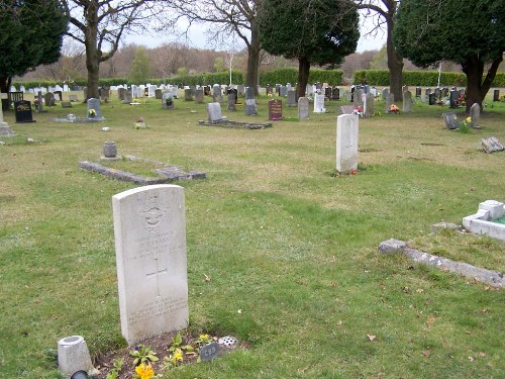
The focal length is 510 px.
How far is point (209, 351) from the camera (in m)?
4.074
